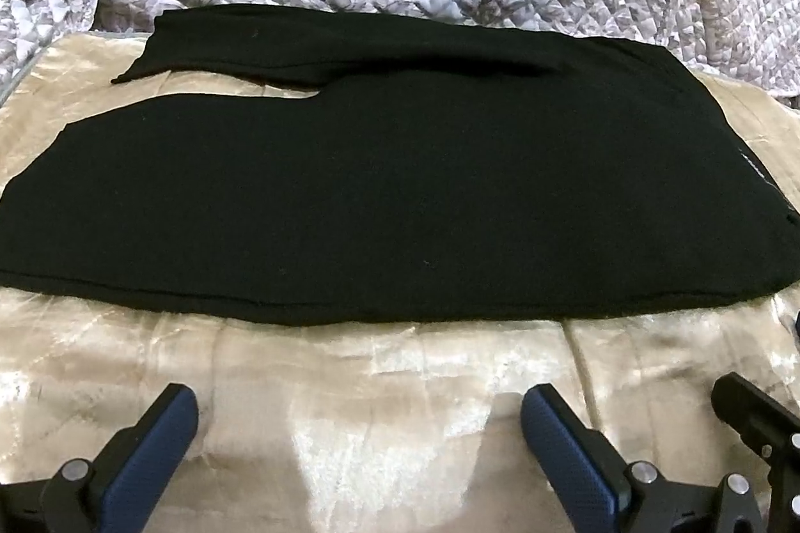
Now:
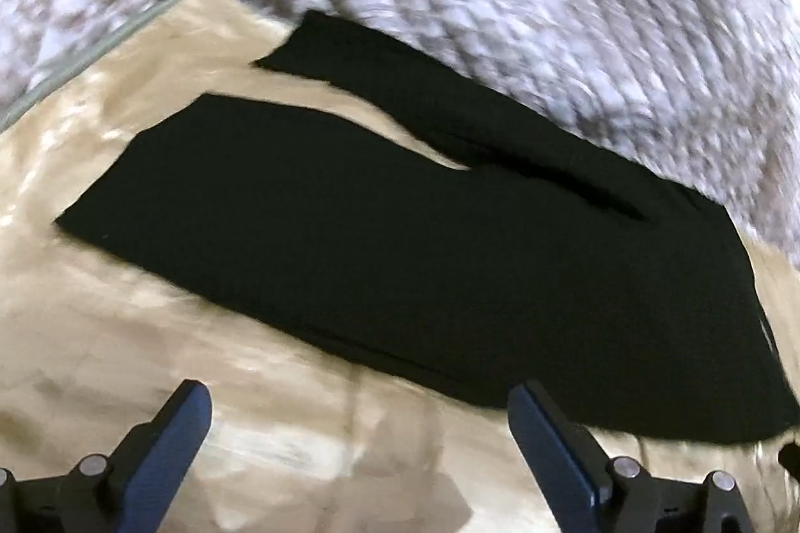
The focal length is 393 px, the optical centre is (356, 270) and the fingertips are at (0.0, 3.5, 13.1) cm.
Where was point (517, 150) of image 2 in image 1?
[366, 54]
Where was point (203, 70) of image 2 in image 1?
[68, 106]
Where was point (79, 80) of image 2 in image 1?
out of view
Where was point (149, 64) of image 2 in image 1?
[21, 121]
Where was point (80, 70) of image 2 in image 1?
out of view
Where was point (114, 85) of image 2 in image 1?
out of view
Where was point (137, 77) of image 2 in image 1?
[12, 135]
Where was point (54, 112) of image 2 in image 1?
out of view
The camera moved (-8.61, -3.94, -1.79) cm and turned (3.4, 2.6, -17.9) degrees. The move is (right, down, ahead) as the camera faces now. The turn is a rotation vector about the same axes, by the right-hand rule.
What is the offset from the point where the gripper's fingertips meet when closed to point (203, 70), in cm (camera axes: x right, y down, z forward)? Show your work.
Match in image 1: (68, 106)
Lens distortion: too large to triangulate
Estimated depth ≈ 26.7 cm
Right of the camera ≈ -12.2 cm
Down from the camera ≈ -15.9 cm
Offset = (right, down, depth) - fingertips = (-12.2, -15.9, 26.7) - (0.0, 3.5, 13.1) = (-12.2, -19.4, 13.6) cm
Would the fingertips close on that exact spot? no
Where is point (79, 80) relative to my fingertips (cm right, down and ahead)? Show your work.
Match in image 1: out of view, so can't triangulate
Estimated depth ≈ 19.3 cm
Right of the camera ≈ -18.7 cm
Down from the camera ≈ -12.8 cm
Offset = (right, down, depth) - fingertips = (-18.7, -12.8, 19.3) - (0.0, 3.5, 13.1) = (-18.7, -16.3, 6.2) cm
Would the fingertips close on that exact spot? no
